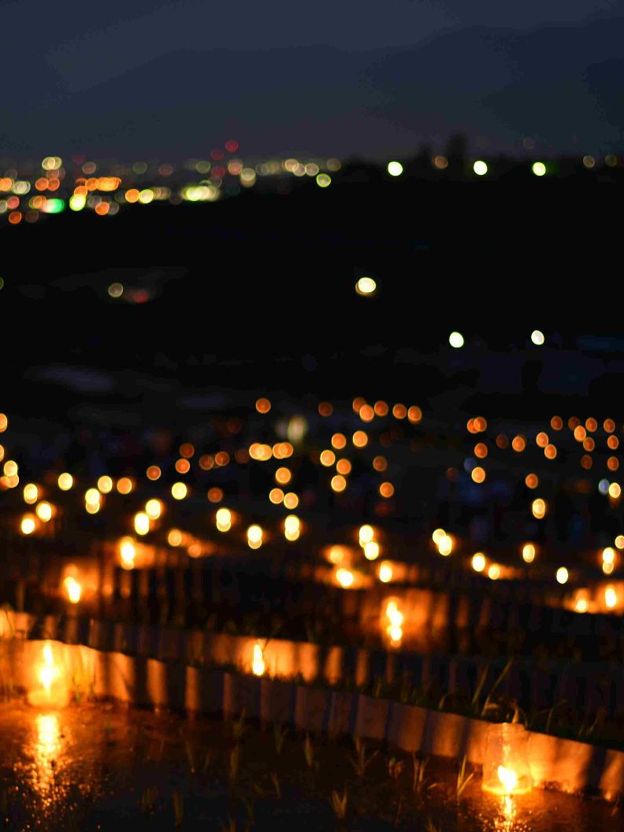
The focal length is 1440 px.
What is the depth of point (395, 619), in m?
10.922
